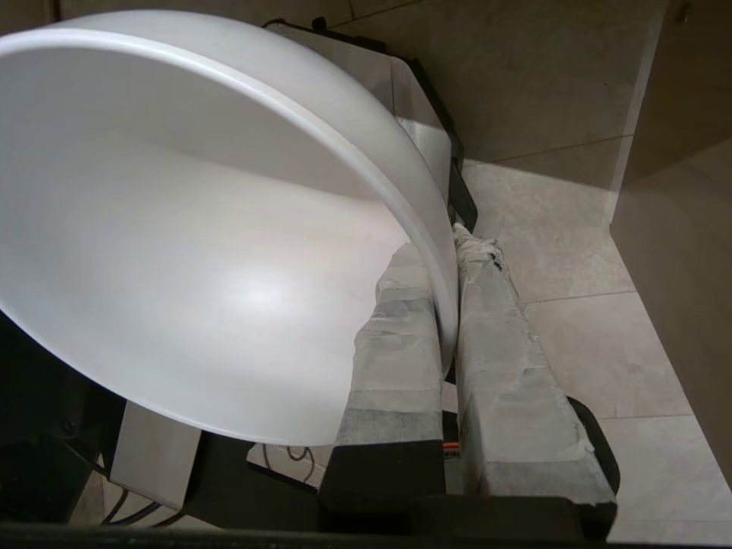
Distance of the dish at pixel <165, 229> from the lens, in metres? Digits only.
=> 0.194
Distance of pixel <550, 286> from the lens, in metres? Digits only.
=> 0.987
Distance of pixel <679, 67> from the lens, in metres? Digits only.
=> 0.635
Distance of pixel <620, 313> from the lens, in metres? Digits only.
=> 0.969
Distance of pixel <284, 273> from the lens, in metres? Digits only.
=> 0.203
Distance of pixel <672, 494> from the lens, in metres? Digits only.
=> 1.129
